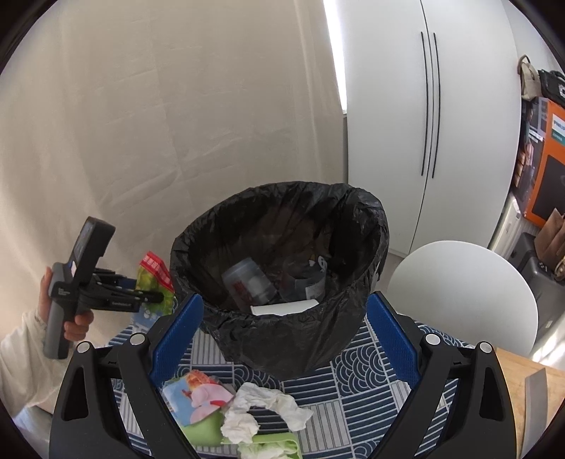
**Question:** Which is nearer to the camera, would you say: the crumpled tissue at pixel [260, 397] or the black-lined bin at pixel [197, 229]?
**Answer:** the crumpled tissue

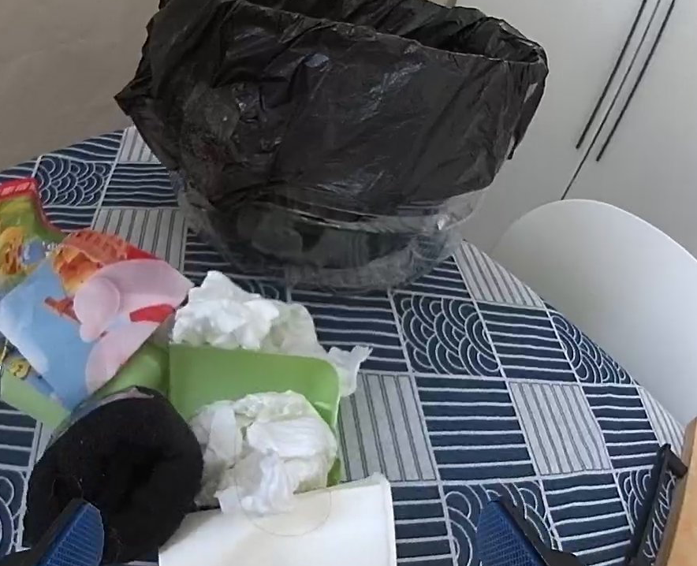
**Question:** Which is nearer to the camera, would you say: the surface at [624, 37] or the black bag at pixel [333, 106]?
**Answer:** the black bag at pixel [333, 106]

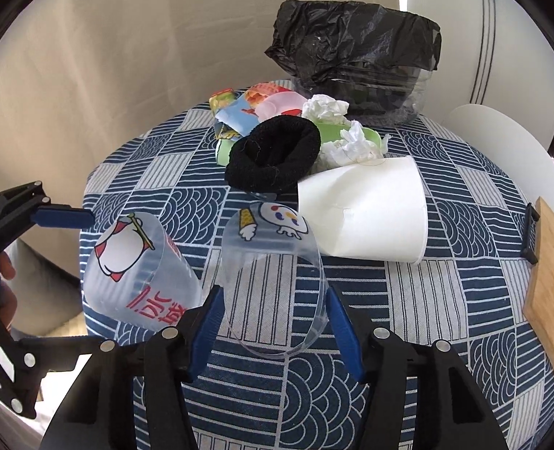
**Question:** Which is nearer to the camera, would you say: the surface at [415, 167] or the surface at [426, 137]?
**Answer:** the surface at [415, 167]

